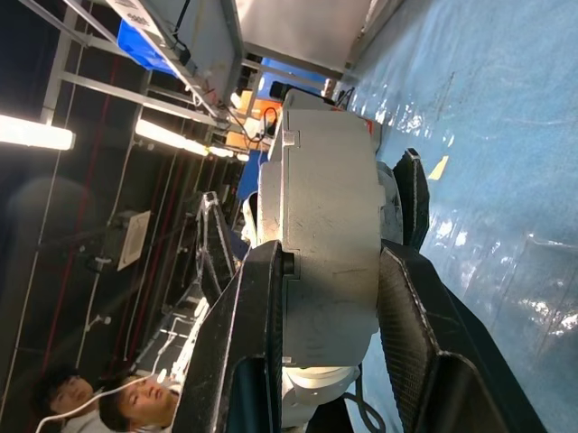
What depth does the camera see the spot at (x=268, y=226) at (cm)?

10.1

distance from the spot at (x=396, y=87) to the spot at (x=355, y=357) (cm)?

54.2

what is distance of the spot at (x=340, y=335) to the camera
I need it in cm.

9.7

